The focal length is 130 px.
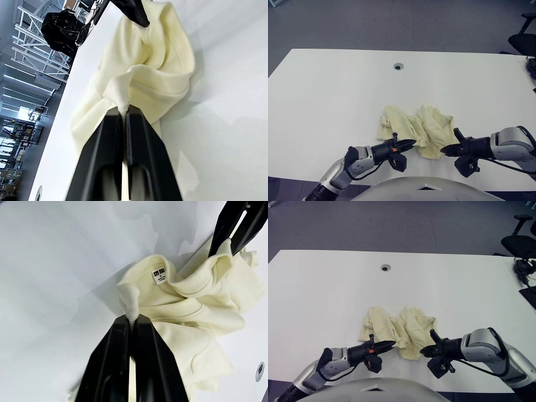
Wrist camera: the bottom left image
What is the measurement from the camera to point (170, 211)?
0.148 meters

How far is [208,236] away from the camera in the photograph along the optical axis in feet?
0.615

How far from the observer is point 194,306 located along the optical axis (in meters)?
0.138

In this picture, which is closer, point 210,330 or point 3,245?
point 3,245

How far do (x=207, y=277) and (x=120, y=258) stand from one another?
82 mm

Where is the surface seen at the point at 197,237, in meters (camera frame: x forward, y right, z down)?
(0.177, 0.089, -0.098)

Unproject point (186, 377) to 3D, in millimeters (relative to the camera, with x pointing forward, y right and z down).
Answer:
(156, 64, 84)

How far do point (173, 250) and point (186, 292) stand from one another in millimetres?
64

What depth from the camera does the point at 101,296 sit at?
0.386 feet

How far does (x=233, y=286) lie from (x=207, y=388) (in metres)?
0.165

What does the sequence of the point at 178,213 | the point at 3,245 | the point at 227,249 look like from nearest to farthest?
the point at 3,245 → the point at 227,249 → the point at 178,213

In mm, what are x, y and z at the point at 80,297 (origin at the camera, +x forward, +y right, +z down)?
(110, -46, -10)

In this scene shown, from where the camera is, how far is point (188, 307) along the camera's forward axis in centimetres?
13.6

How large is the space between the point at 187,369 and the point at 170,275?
112 mm

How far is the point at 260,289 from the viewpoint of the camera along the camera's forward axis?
8.60 inches

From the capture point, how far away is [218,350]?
0.602 ft

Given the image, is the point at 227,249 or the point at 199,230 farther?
the point at 199,230

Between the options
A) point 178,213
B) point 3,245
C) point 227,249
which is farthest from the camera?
point 178,213

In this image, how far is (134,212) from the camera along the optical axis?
0.417 ft

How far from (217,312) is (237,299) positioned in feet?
0.239

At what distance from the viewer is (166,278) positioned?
0.442ft

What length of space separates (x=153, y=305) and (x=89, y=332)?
0.068 meters
